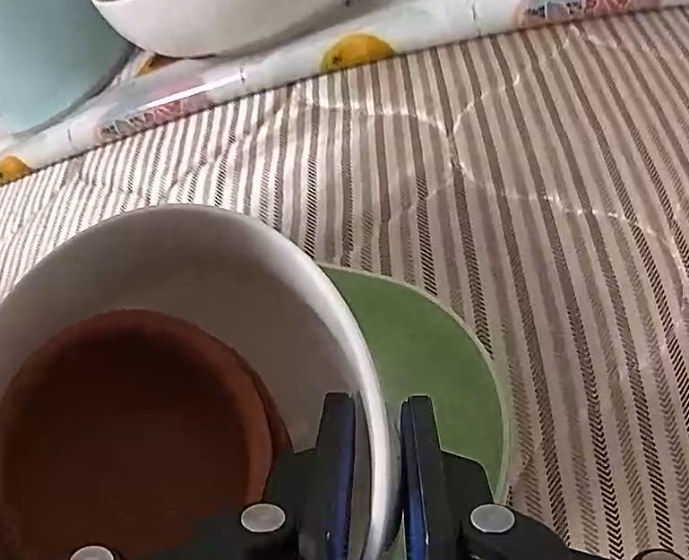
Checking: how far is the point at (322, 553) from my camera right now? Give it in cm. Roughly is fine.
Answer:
7 cm.
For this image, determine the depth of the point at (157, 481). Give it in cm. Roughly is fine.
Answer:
12 cm.
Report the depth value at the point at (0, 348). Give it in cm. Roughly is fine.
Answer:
13 cm.
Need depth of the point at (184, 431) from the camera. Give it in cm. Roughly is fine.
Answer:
13 cm.
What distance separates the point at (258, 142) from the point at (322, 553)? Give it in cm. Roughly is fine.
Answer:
23 cm.
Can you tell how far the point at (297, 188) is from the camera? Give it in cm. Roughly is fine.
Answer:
24 cm.
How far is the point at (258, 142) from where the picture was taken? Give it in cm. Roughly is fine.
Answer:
27 cm.
